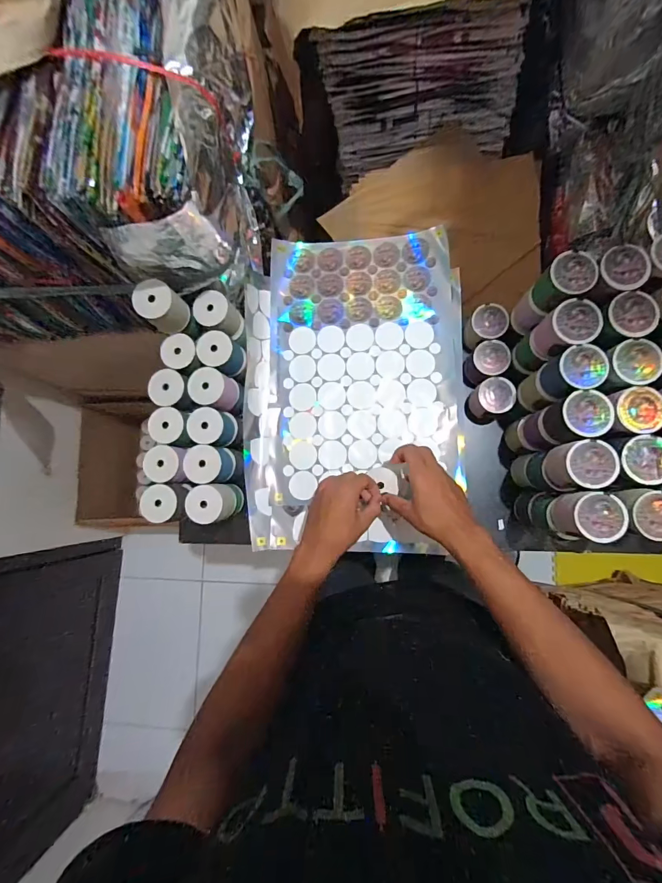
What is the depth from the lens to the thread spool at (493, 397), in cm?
61.9
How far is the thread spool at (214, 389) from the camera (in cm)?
61.2
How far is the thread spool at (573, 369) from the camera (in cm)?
49.3
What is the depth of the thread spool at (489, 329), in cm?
63.3
